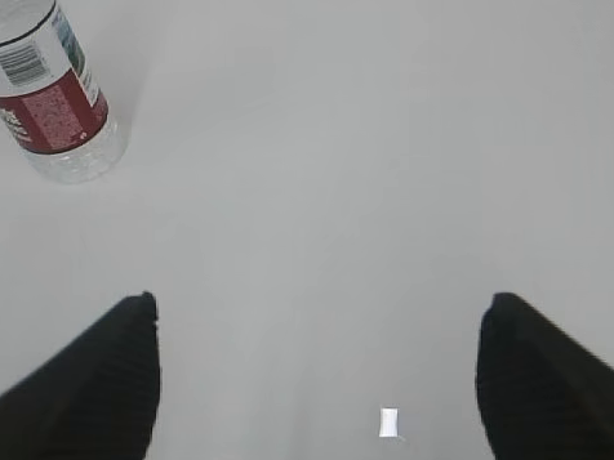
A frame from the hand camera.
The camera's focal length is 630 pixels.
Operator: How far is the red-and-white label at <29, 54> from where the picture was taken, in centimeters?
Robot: 34.5 centimeters from the camera.
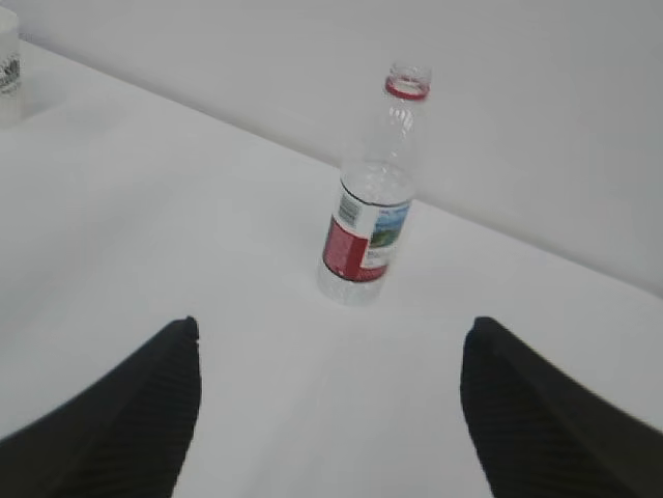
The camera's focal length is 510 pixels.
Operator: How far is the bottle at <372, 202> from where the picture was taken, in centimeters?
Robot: 39.4 centimeters from the camera.
